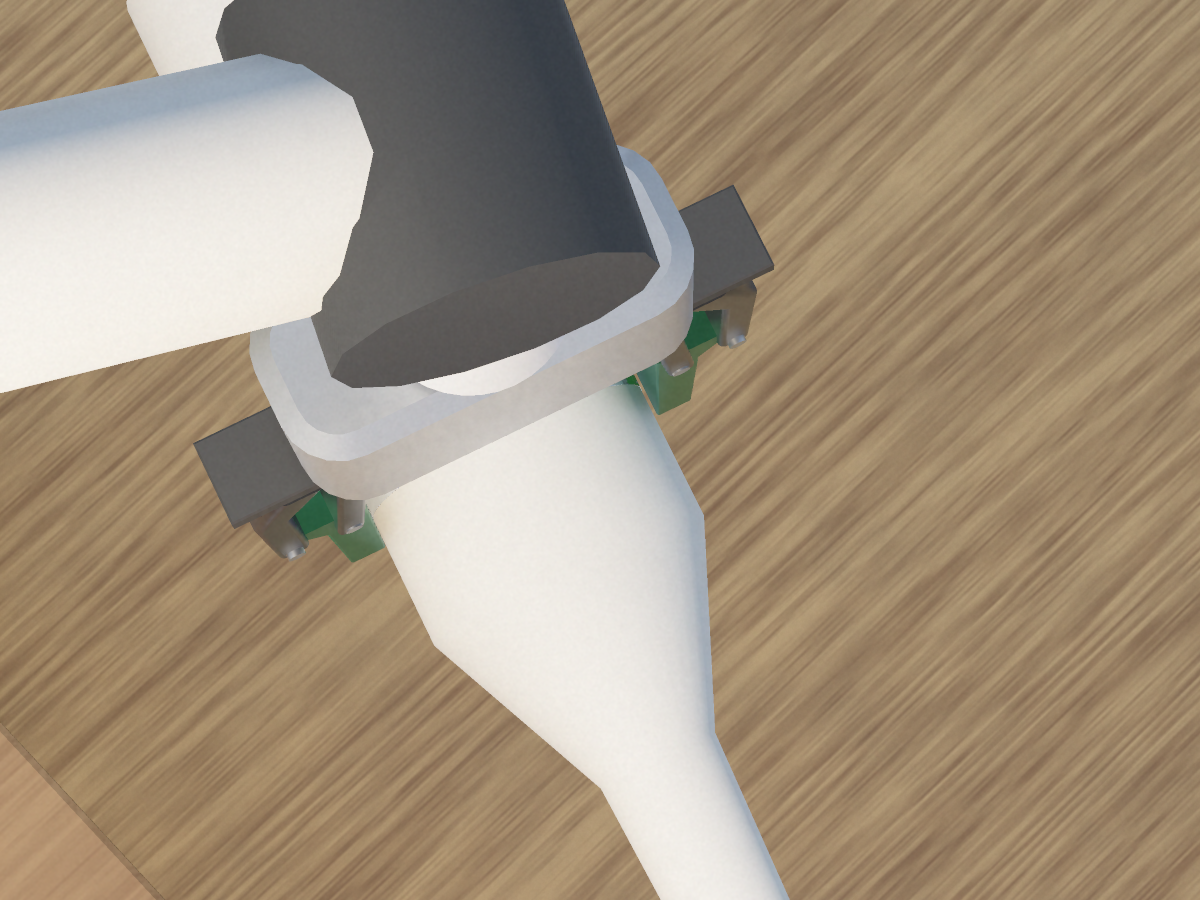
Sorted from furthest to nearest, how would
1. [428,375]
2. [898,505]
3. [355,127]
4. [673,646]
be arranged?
[898,505], [673,646], [428,375], [355,127]

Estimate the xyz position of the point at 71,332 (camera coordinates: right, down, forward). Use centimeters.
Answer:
(-8.9, -2.0, 64.9)

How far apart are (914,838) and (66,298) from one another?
140.4 cm

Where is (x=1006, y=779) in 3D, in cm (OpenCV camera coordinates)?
(21.2, 17.1, 201.4)

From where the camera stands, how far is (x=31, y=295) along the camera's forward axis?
2.104 feet

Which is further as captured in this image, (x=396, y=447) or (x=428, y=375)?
(x=396, y=447)

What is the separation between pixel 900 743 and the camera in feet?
6.618

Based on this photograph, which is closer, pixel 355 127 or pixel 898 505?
pixel 355 127

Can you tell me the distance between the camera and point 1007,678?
2.025 meters

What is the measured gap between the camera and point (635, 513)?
95.1cm

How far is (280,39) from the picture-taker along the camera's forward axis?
2.199 ft

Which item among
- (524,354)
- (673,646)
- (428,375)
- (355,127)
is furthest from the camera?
(673,646)

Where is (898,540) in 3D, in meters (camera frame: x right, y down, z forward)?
(0.157, 0.048, 2.040)

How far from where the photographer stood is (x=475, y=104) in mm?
660

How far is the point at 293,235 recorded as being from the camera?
657 millimetres

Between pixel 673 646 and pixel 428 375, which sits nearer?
pixel 428 375

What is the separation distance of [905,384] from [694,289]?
1203 millimetres

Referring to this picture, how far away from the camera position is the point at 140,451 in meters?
2.046

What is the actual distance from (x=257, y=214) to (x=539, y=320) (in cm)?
6.3

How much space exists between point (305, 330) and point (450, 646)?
18.0 cm

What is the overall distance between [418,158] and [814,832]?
1379 millimetres

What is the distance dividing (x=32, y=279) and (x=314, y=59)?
6.5 cm

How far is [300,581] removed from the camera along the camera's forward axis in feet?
6.667
